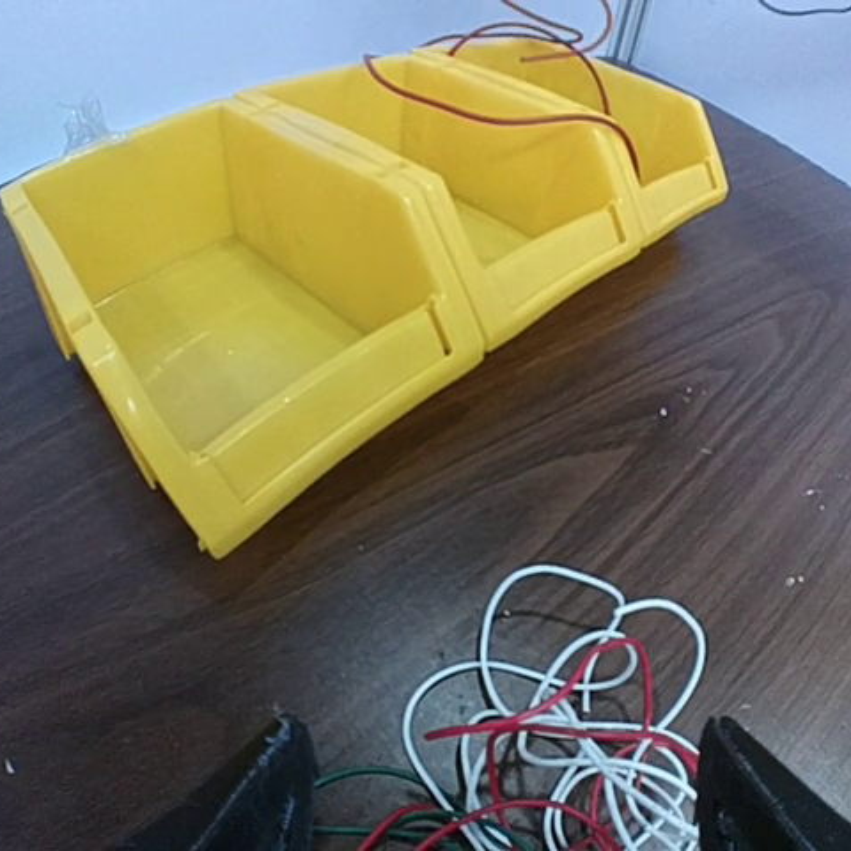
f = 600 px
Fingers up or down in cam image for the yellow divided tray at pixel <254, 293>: up
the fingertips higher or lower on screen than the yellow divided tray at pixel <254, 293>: lower
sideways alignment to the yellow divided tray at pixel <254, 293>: left: 12 centimetres
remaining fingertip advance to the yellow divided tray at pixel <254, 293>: 20 centimetres
